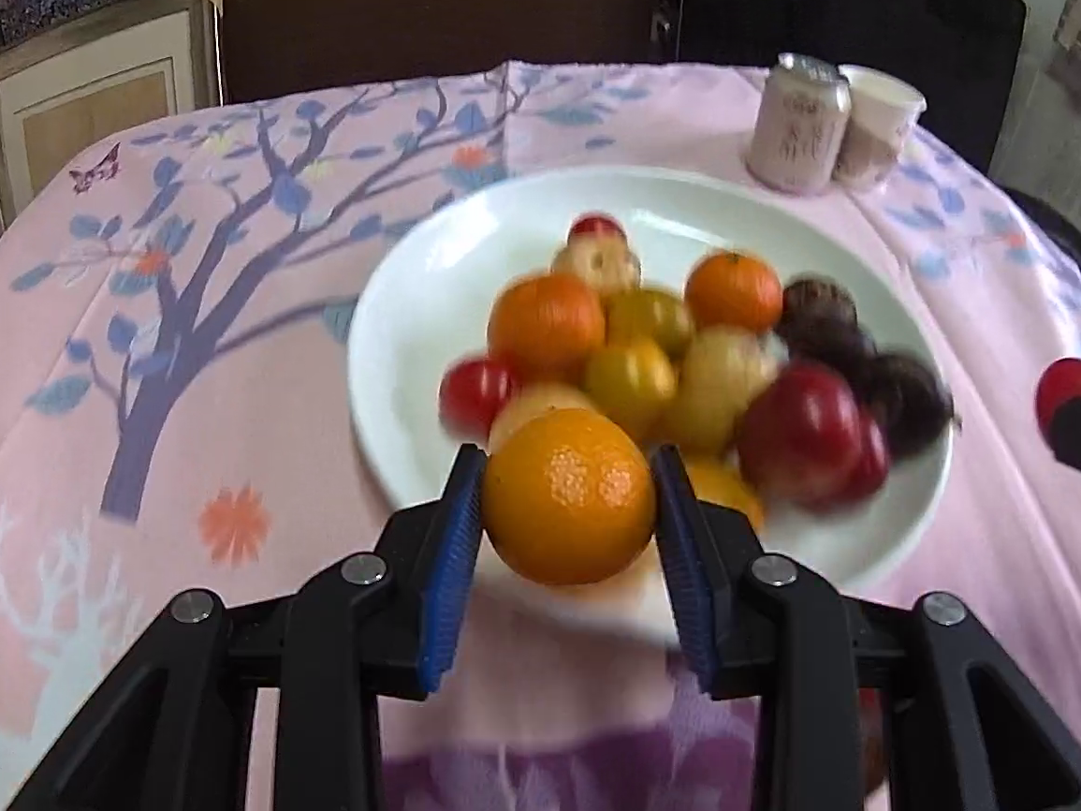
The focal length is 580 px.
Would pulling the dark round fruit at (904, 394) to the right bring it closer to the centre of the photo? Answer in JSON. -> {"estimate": "no"}
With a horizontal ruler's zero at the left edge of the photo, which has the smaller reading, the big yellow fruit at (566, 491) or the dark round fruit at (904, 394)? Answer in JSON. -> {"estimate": "the big yellow fruit"}
